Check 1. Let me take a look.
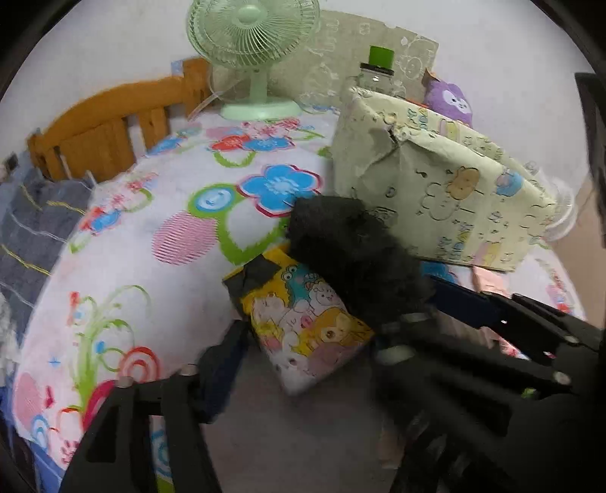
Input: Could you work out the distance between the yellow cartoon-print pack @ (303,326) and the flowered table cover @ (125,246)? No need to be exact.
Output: 0.16 metres.
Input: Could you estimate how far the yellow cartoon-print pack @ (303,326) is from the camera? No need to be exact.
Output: 0.10 metres.
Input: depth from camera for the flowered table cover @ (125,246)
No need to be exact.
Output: 0.15 metres.
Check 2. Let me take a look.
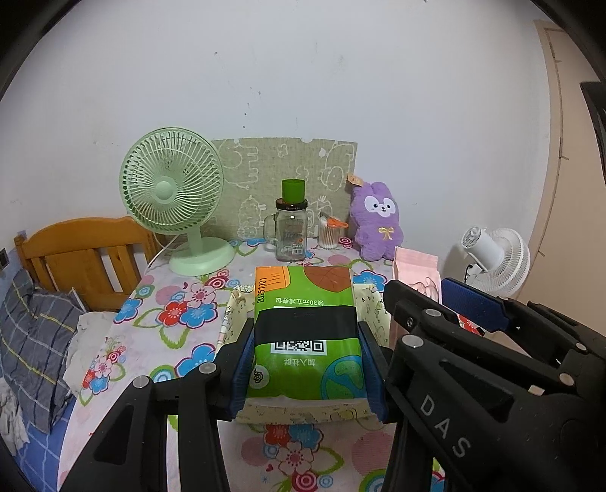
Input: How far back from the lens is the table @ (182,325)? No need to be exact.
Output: 0.36 metres.
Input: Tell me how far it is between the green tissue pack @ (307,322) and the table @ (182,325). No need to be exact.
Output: 0.34 metres.
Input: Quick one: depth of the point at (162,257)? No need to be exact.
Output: 0.55 metres.
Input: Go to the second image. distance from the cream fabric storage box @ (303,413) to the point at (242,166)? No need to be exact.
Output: 0.57 metres.
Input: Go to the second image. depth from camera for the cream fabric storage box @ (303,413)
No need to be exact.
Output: 0.20 metres.
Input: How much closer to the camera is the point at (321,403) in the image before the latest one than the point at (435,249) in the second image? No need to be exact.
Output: 0.68 metres.
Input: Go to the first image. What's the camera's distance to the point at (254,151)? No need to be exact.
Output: 0.27 metres.
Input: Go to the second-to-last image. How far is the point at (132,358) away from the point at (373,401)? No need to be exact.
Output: 0.14 metres.
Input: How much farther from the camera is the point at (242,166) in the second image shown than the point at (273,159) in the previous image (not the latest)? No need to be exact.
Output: 0.30 metres.
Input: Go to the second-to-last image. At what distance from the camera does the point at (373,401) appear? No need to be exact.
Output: 0.11 metres.
